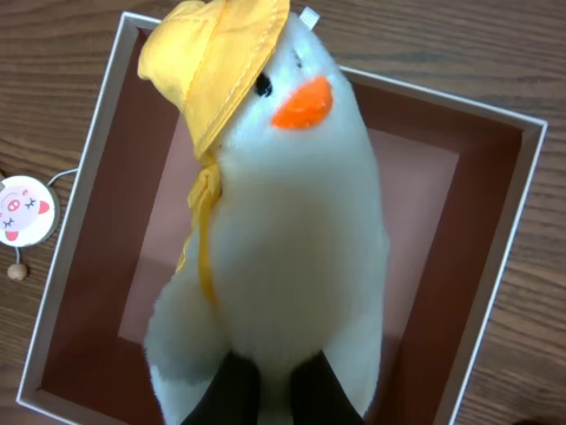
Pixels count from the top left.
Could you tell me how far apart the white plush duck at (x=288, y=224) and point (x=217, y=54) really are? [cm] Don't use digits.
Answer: four centimetres
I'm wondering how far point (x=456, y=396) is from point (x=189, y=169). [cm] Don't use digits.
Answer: twenty centimetres
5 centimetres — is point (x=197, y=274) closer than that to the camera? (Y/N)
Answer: N
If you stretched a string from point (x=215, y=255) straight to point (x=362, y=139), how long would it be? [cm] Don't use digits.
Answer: five centimetres
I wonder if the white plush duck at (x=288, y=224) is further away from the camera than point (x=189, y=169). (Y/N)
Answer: N
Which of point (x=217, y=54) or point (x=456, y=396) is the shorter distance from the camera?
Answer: point (x=217, y=54)
